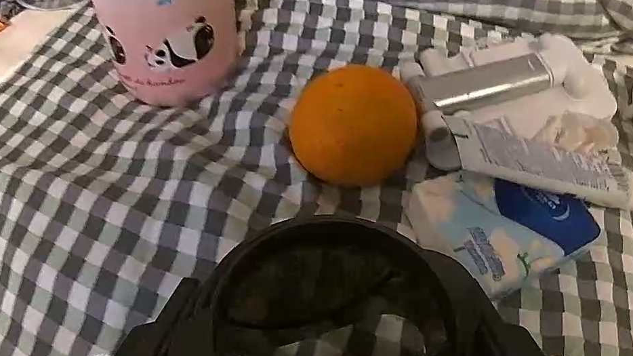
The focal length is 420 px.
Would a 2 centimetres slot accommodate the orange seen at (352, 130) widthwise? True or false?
false
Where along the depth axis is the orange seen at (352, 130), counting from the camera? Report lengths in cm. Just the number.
16.6
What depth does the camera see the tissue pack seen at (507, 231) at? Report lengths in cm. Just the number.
14.5
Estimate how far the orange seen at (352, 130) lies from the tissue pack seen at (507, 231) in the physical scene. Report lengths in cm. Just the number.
7.2
